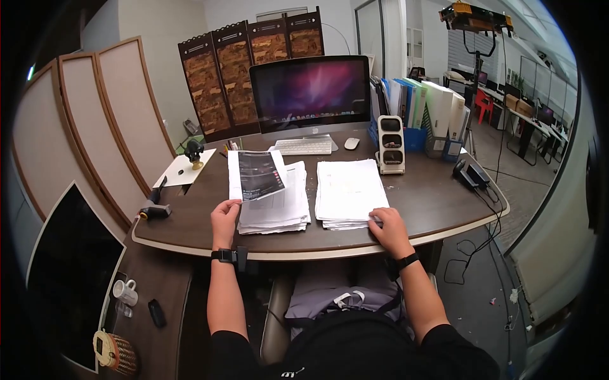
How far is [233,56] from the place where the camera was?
205.7 cm

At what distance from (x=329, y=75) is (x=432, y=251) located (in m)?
0.983

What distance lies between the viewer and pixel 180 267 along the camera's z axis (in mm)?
603

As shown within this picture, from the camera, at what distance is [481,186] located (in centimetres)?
57.7

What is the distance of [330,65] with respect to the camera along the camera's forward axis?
0.744 metres

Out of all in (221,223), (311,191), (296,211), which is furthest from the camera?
(311,191)

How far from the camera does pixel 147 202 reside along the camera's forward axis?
69.3 centimetres

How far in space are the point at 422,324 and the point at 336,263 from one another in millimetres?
473

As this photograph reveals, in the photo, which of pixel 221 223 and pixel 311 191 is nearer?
pixel 221 223

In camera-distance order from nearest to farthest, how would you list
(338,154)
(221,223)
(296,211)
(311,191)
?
(221,223), (296,211), (311,191), (338,154)

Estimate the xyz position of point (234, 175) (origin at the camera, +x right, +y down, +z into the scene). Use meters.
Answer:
(-0.224, -0.027, 0.608)

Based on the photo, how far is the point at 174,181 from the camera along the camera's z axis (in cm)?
87.1

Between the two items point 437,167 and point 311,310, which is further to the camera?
point 437,167

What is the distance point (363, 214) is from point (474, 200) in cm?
49.0

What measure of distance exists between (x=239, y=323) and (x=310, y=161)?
66.7cm

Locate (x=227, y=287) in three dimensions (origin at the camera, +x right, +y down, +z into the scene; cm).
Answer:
(-18.0, 24.5, 39.0)

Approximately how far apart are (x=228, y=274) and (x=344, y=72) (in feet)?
2.937

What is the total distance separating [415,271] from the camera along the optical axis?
0.390 m

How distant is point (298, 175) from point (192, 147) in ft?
1.879

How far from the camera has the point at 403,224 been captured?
0.488 meters

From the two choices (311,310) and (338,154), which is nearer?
(311,310)

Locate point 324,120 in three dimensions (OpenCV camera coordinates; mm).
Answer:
(148, -460, 1346)

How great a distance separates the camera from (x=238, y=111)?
2.563 meters
